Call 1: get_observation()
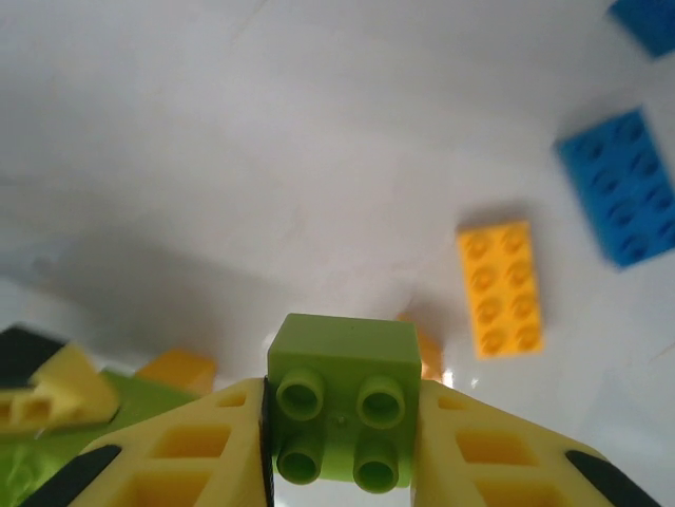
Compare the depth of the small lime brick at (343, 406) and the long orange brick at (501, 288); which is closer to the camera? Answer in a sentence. Between the small lime brick at (343, 406) and the long orange brick at (501, 288), the one more in the foreground is the small lime brick.
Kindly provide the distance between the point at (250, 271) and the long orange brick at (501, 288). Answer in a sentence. The 3D distance between the point at (250, 271) and the long orange brick at (501, 288) comes to 0.136 m.
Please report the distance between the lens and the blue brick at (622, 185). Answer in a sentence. Relative to the camera, the blue brick at (622, 185) sits at a depth of 0.176 m.
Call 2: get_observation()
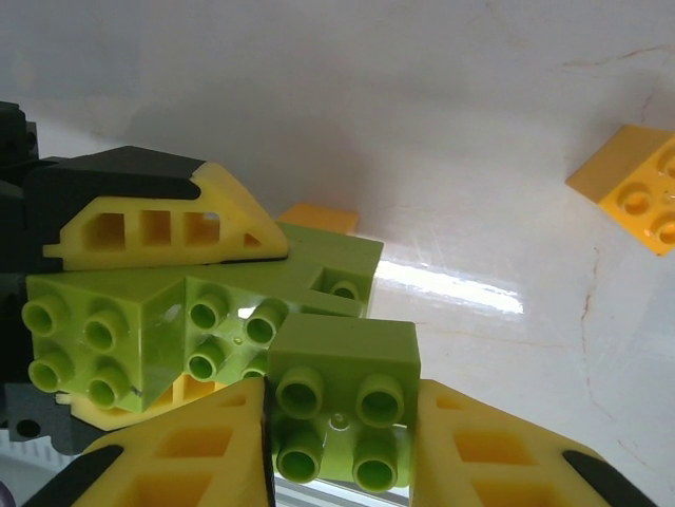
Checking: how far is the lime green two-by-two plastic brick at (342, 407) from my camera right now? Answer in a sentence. Relative to the camera, the lime green two-by-two plastic brick at (342, 407) sits at a depth of 0.086 m.
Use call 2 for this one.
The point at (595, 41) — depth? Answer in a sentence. The point at (595, 41) appears at a camera distance of 0.161 m.
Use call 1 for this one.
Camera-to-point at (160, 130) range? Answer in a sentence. Measured from the camera, the point at (160, 130) is 0.235 m away.
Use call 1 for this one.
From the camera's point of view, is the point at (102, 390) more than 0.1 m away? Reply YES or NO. YES
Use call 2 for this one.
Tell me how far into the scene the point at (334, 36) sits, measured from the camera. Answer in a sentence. The point at (334, 36) is at a depth of 0.178 m.
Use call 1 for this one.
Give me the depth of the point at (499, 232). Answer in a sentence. Measured from the camera, the point at (499, 232) is 0.192 m away.
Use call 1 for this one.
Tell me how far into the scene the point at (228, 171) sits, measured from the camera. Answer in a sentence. From the lens, the point at (228, 171) is about 0.232 m away.
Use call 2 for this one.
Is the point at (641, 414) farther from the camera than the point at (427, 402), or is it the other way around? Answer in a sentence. Comparing the point at (427, 402) and the point at (641, 414), the more distant object is the point at (641, 414).
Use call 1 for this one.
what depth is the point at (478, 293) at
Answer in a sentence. The photo places the point at (478, 293) at a depth of 0.199 m.
